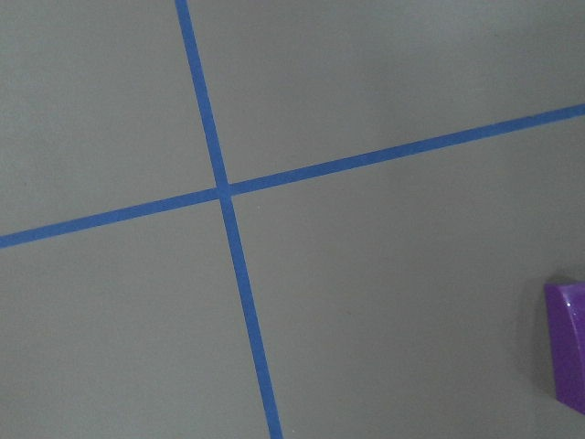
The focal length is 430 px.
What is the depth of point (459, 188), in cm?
35.1
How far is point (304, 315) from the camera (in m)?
0.344
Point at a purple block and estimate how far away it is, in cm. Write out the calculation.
Location: (565, 299)
Opposite edges: (564, 285), (564, 403)
Size in pixels = 403 - 285 = 118 px
True size ≈ 9.5 cm
Depth = focal length * true size / size in pixels = 430 * 9.5 / 118 = 34.6 cm
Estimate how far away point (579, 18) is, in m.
0.361
